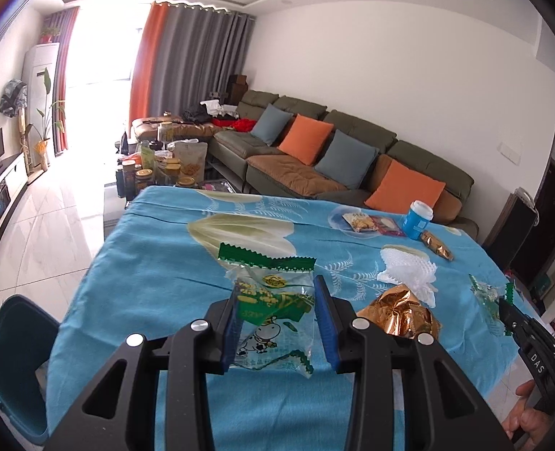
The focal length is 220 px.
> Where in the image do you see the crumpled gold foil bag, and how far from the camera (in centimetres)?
(x=400, y=312), 20.1 cm
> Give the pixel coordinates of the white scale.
There isn't a white scale in this view.
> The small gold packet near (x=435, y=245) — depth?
Its depth is about 40.0 cm.
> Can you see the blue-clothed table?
Yes.
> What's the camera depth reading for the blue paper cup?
Roughly 40.7 cm from the viewpoint.
